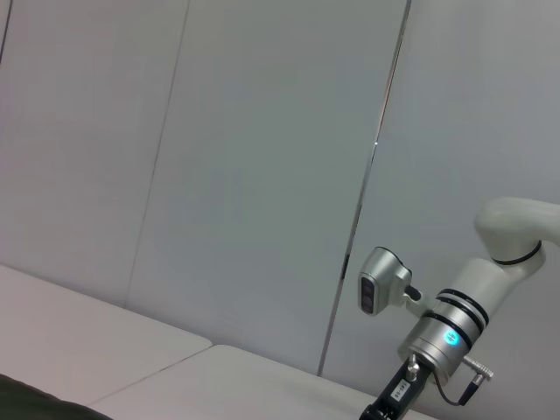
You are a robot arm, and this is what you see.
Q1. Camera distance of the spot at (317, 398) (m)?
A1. 0.737 meters

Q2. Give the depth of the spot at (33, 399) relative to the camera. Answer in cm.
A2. 55.2 centimeters

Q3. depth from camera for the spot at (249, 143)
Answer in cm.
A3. 87.6 centimeters

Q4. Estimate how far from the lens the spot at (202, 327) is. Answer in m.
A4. 0.895 meters

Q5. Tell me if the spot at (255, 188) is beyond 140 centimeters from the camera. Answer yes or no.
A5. no

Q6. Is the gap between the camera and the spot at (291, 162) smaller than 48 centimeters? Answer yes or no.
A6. no

